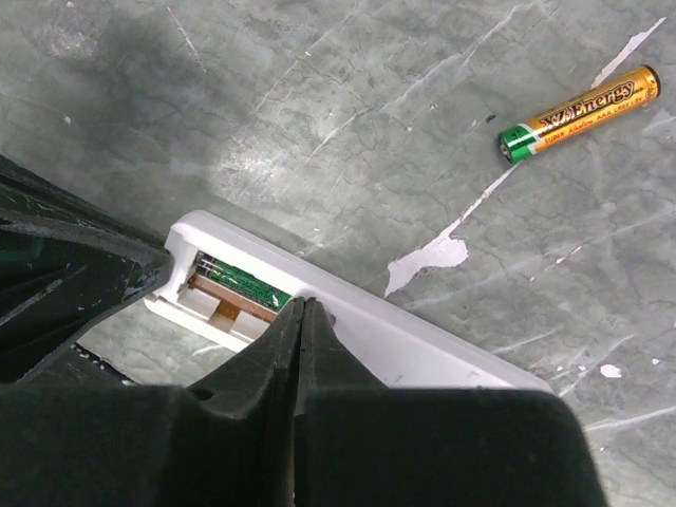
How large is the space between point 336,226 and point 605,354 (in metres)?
0.11

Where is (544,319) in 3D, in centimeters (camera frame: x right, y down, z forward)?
(7.4, 2.4, 16.8)

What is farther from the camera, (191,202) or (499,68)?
(191,202)

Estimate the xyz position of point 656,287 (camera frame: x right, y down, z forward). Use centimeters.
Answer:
(10.9, 1.2, 16.0)

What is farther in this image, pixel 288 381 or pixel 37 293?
pixel 37 293

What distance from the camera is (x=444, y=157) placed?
0.486ft

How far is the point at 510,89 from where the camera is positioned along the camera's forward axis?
13.9 centimetres

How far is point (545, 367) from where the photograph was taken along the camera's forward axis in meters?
0.17

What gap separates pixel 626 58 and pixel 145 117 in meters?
0.15

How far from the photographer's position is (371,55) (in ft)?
0.45

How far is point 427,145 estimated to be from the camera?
0.15m

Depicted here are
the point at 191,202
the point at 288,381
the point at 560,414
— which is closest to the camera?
the point at 560,414

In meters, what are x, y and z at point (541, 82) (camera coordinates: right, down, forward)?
(0.060, -0.051, 0.138)

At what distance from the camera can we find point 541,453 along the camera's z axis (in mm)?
31

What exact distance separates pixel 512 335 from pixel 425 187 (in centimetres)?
6.6

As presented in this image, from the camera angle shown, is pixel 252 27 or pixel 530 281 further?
pixel 530 281

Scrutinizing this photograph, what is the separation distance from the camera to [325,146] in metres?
0.15

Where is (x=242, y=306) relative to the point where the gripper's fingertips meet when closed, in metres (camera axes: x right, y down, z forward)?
(-0.022, 0.001, 0.012)

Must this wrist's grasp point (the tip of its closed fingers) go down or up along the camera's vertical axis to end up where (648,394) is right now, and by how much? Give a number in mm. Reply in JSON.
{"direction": "down", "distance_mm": 35}

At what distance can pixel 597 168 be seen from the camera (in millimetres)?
146

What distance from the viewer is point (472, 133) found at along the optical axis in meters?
0.14

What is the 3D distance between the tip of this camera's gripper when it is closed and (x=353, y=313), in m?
0.02

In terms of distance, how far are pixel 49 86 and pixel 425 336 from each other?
0.15m

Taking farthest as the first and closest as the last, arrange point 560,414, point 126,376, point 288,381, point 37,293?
point 126,376 > point 37,293 > point 288,381 > point 560,414

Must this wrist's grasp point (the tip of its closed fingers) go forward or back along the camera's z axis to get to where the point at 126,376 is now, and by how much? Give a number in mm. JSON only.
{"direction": "forward", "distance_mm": 43}

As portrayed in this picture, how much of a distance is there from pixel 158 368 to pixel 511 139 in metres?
0.16
